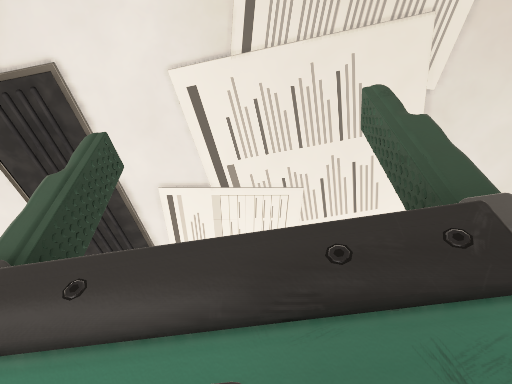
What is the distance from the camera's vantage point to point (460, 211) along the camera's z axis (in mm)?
63

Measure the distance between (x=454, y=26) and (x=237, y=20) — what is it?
0.396 meters

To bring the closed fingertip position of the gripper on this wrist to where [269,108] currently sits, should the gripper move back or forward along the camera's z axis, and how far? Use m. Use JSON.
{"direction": "forward", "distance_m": 0.552}

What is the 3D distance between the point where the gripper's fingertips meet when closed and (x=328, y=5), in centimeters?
54.7

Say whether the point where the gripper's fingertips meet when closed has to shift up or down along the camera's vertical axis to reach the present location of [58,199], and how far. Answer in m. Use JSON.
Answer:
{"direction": "down", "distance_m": 0.030}

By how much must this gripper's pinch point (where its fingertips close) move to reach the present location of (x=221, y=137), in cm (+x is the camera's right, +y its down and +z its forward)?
(-6.7, -9.3, 59.3)

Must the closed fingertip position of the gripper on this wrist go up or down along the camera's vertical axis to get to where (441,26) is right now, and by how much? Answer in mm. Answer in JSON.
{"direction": "up", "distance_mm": 274}

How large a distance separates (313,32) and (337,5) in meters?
0.058

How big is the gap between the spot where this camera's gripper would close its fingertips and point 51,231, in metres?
0.081

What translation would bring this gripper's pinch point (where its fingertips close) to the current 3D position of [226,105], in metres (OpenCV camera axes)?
(-0.052, -0.151, 0.546)

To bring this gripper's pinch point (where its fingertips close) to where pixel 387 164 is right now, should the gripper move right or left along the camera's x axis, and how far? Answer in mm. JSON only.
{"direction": "right", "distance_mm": 57}

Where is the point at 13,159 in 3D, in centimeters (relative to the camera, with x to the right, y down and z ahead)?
(-54.9, -7.4, 76.1)

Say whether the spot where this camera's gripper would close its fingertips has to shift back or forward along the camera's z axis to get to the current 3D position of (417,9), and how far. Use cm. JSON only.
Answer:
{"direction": "forward", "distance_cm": 44.5}

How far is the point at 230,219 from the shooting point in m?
0.895

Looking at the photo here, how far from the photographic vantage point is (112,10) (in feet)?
1.921

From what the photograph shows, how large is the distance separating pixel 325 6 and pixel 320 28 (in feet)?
0.117

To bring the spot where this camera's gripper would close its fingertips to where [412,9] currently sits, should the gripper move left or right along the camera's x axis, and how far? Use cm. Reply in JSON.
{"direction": "right", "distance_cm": 28.7}

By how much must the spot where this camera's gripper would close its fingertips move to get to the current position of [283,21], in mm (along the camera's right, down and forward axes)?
(59, -278, 452)

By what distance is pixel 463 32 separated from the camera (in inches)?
24.67

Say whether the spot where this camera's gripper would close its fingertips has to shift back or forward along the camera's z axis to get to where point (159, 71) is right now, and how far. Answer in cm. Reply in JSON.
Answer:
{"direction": "forward", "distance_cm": 50.4}
